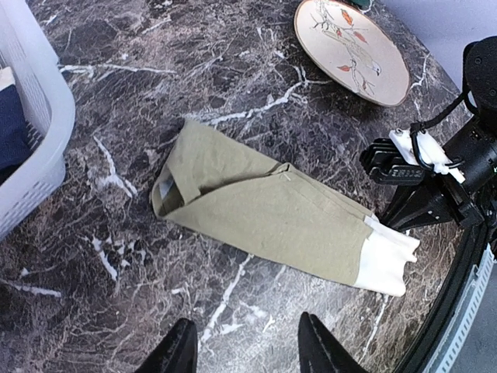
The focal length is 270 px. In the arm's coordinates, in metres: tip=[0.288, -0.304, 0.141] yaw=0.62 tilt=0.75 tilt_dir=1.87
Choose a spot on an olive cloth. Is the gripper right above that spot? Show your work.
Olive cloth: pixel (218, 188)
Spot straight below the gripper: (205, 294)
Error right in the picture ≈ 0.011 m
Error up in the picture ≈ 0.091 m
Picture right, in the arm's axes = (cos(yaw), sin(yaw)) = (cos(0.62), sin(0.62)) = (0.814, 0.581)
Picture up, in the arm's axes = (-sin(yaw), cos(yaw)) = (-0.581, 0.814)
Move = error right × picture right + error up × picture up = 0.011 × (0.814, 0.581) + 0.091 × (-0.581, 0.814) = (-0.044, 0.080) m
New position = tip + move = (0.288, -0.304) + (-0.044, 0.080) = (0.244, -0.224) m
Distance to move = √((-0.044)² + 0.080²) = 0.091 m
Lined up (within 0.02 m)? 0.091 ≥ 0.02, so no
